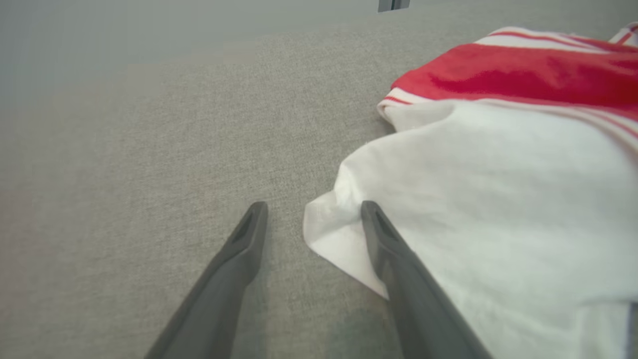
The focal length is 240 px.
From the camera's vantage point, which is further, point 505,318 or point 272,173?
point 272,173

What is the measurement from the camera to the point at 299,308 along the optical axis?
0.284 ft

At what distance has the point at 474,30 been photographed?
19.6 centimetres

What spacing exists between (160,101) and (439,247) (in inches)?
7.61

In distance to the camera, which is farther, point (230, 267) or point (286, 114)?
point (286, 114)

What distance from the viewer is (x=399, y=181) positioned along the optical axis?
9.4 centimetres

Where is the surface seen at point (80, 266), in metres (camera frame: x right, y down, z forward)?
(-0.105, 0.033, 0.101)

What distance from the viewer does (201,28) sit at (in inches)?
17.15

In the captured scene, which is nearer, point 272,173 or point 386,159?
point 386,159

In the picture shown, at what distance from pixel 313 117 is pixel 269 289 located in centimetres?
9.6

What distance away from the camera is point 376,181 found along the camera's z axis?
0.325ft

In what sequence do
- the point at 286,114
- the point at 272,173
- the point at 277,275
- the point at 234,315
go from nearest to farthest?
the point at 234,315 < the point at 277,275 < the point at 272,173 < the point at 286,114

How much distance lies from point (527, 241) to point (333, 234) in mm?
67

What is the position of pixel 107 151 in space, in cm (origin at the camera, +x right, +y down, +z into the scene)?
(-12.7, -2.3, 14.1)

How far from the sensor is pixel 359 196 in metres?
0.10

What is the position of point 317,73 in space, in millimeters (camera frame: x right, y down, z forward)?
(-2, -82, 170)

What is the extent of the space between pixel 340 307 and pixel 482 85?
0.12 metres

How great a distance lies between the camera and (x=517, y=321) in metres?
0.07

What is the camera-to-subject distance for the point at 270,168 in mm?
122

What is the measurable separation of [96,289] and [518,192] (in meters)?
0.16

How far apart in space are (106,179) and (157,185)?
0.111 feet

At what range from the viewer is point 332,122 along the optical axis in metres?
0.14

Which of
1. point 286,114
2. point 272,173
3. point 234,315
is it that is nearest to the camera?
point 234,315
